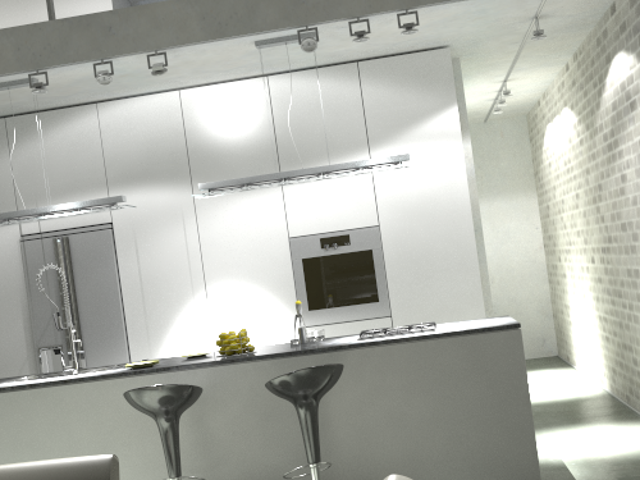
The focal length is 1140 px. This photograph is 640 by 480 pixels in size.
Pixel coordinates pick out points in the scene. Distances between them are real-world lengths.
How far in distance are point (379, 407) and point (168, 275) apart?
2.67m

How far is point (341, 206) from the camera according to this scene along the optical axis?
28.7 feet

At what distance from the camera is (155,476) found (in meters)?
6.90

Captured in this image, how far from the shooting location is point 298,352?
6840mm

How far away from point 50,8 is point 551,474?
4.38 m

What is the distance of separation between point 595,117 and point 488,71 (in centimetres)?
133

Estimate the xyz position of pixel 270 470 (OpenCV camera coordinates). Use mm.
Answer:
(-299, 1399, 6840)

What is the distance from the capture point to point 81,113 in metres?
8.92

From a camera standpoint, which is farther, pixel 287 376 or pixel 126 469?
pixel 126 469

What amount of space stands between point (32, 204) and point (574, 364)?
6.57 meters

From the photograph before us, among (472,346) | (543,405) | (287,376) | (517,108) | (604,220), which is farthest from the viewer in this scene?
(517,108)

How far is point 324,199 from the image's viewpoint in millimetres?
8744

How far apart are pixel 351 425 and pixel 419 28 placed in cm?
284

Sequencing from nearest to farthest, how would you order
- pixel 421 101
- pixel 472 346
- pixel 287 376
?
pixel 287 376 < pixel 472 346 < pixel 421 101

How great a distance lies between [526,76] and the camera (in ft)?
35.7

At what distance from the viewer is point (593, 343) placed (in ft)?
36.2

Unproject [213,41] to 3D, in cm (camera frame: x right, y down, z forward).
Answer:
(-69, -128, 734)

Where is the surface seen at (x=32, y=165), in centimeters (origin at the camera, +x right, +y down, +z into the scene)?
(-229, -59, 895)

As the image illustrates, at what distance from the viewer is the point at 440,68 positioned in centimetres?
869

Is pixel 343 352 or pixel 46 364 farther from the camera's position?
pixel 46 364

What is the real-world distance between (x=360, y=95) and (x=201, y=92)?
1.23 metres

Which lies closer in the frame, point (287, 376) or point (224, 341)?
point (287, 376)

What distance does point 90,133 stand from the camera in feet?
29.2
